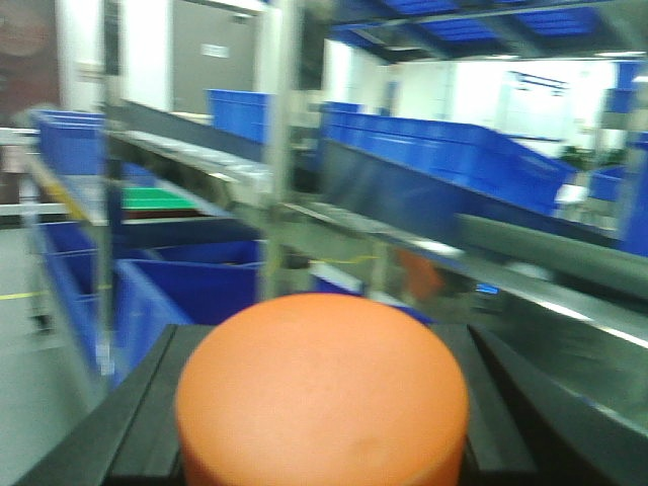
- Please report the distance between the lens and the point at 367,469.
- approx. 2.6 inches
- Answer this for the image: the point at 33,384 closer to the camera than the point at 207,423?
- no
- The point at 207,423 from the point at 33,384, distance?
- approx. 95.0 inches
- I'm trying to figure out if the point at 520,385 or the point at 157,248 is closer to the camera. Which?
- the point at 520,385
- Please report the distance between the lens and the point at 375,238.
- approx. 15.4 inches
- How long would a straight line from the point at 157,248 to the point at 520,385 be?
- approx. 45.7 inches
- How far do you reckon the point at 367,469 is from the point at 375,238?
- approx. 12.9 inches
